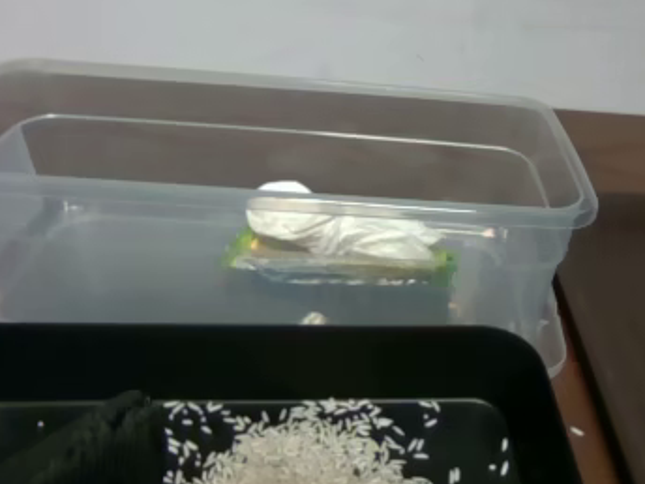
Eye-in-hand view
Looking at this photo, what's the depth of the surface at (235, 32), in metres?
0.57 metres
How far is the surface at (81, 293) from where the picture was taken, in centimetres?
31 centimetres
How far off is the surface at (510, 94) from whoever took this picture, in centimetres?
58 centimetres
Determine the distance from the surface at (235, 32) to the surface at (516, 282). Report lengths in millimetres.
403 millimetres
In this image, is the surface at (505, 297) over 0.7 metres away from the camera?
No
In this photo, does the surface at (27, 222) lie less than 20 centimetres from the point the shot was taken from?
No
